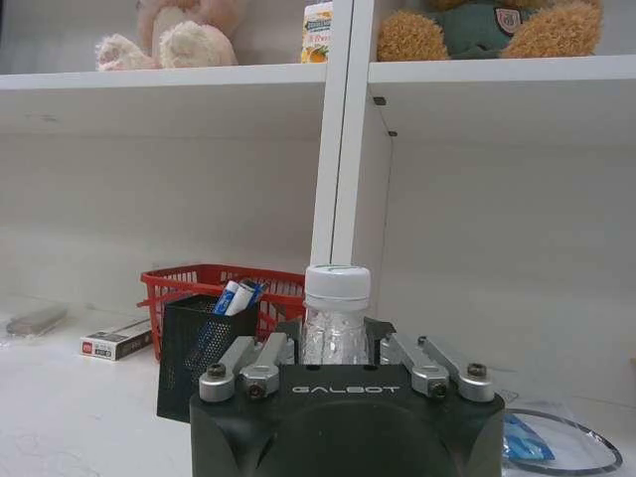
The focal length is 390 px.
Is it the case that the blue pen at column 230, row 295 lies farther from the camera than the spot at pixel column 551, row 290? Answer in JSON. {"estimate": false}
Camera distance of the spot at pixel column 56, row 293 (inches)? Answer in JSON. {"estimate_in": 29.8}
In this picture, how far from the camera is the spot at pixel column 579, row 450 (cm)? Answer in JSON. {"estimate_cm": 34.1}
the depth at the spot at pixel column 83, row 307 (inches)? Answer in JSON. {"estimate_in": 28.8}
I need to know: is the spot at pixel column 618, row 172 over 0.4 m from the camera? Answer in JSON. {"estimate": true}
